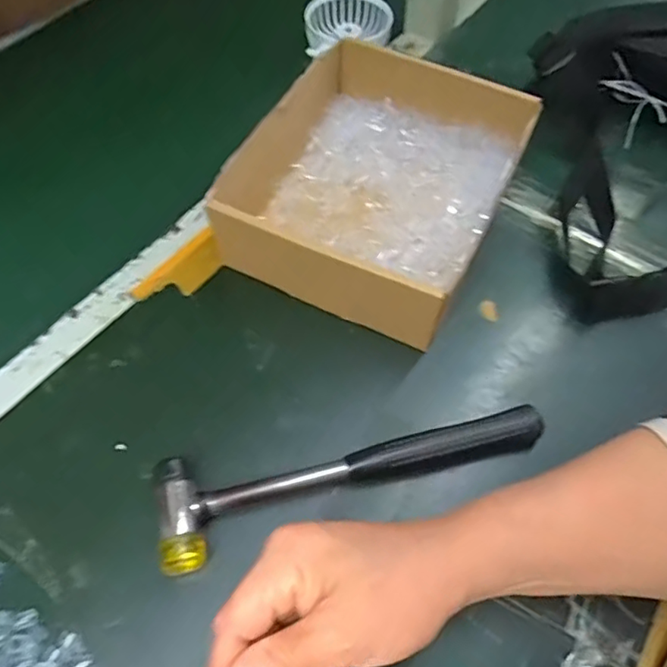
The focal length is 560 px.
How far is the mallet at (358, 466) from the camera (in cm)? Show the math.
Edges: (155, 493), (542, 434)
Real size ~ 23.5 cm
Size in the image = sqrt((542 - 155)**2 + (493 - 434)**2) = 391 px
Depth = focal length * real size / size in the image = 560 * 23.5 / 391 = 33.7 cm
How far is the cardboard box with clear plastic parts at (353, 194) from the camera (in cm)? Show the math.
Edges: (420, 59), (308, 304)
Real size ~ 20.3 cm
Size in the image = sqrt((420 - 308)**2 + (304 - 59)**2) = 269 px
Depth = focal length * real size / size in the image = 560 * 20.3 / 269 = 42.3 cm
